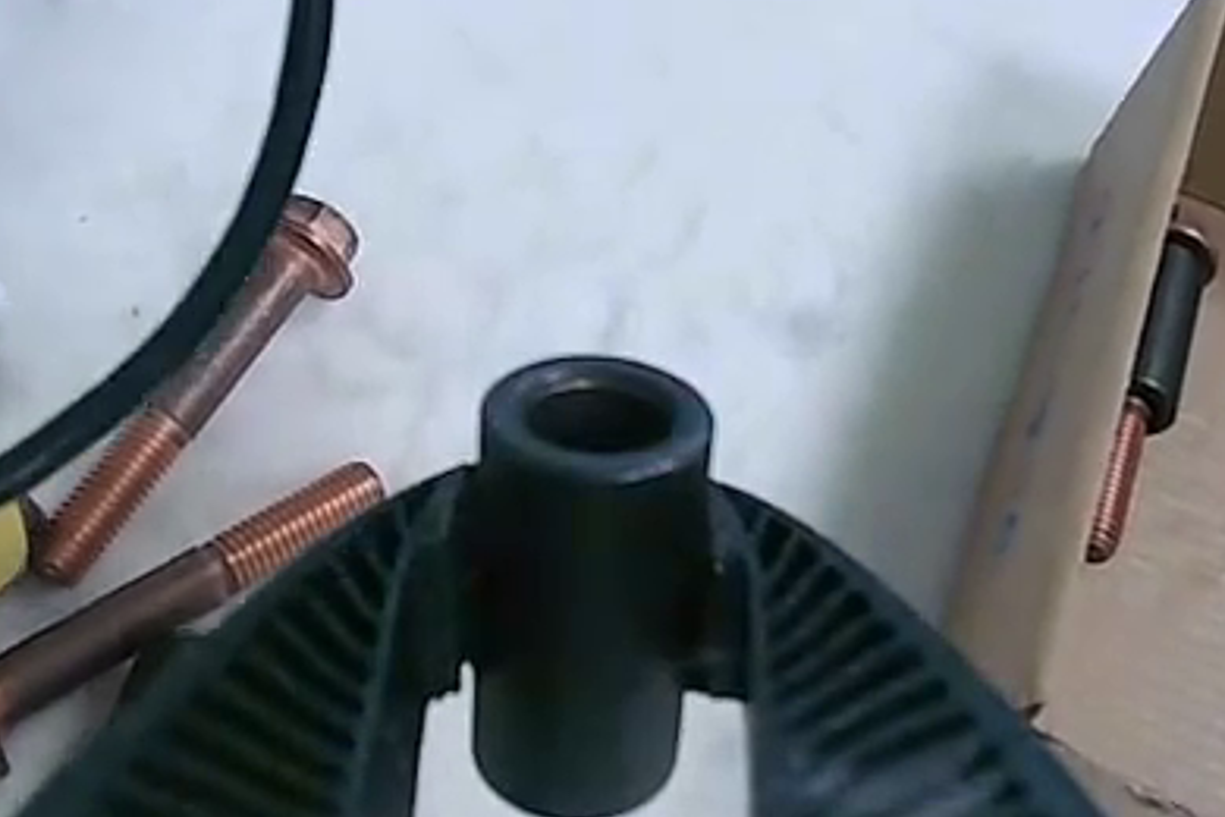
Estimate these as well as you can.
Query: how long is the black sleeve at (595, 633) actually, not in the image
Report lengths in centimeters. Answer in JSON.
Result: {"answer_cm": 4.3}
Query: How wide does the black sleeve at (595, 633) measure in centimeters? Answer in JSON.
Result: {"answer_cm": 2.3}
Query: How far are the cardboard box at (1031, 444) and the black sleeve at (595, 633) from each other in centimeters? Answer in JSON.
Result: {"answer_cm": 13.8}
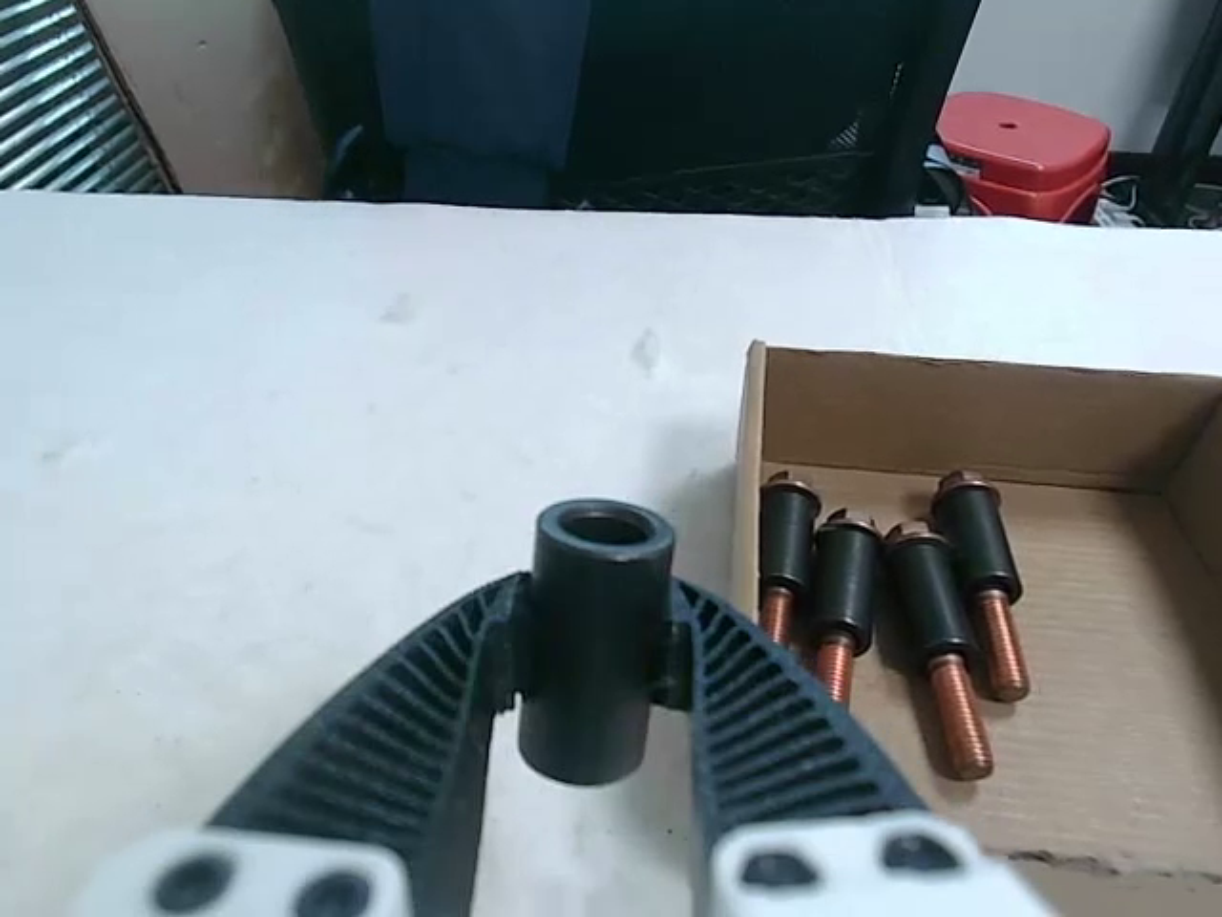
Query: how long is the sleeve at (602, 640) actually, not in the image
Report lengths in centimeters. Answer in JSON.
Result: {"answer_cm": 4.3}
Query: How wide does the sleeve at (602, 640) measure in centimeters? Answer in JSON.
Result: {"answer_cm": 2.1}
